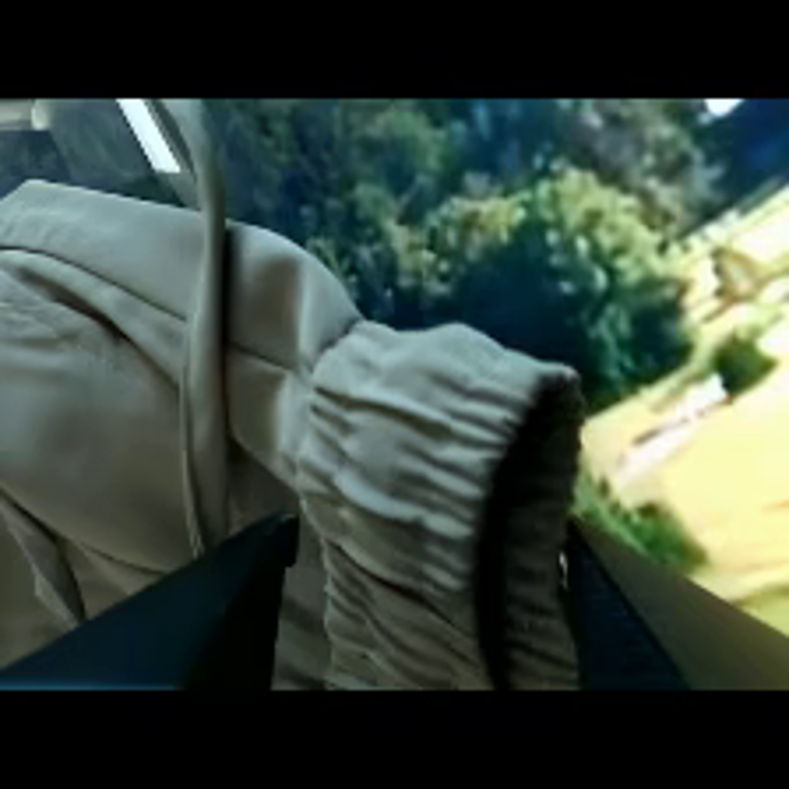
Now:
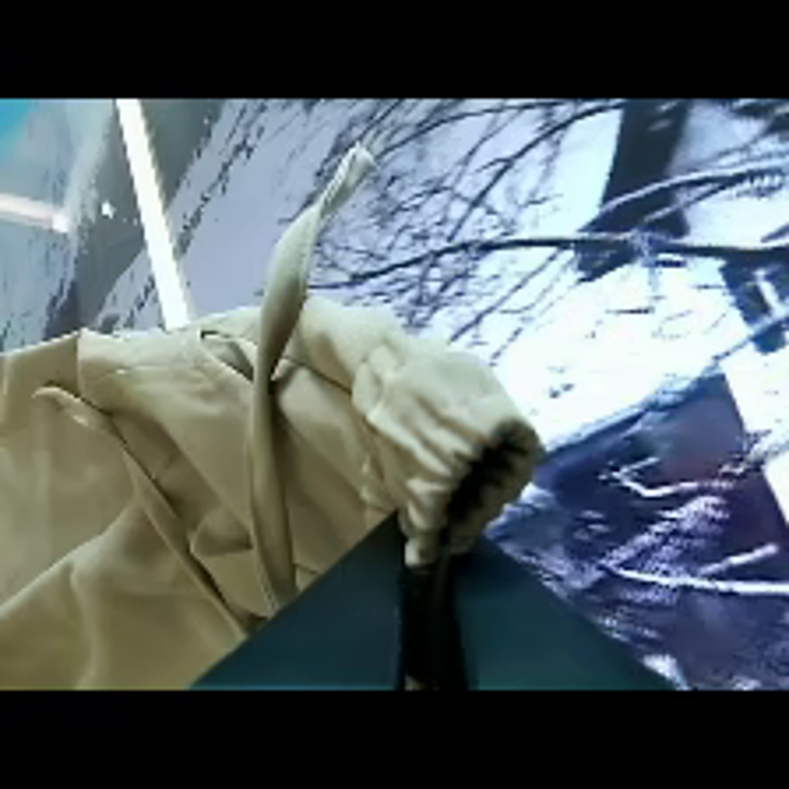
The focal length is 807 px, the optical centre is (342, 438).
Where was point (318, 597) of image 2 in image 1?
on the gripper
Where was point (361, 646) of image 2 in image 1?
on the gripper
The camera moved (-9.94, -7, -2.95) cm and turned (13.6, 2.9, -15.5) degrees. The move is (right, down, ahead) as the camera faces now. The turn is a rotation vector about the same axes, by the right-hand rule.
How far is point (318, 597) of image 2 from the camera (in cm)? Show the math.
In image 1: it moves with the camera, so can't triangulate
Depth ≈ 12.1 cm
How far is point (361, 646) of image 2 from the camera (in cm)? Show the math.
In image 1: it moves with the camera, so can't triangulate
Depth ≈ 10.7 cm
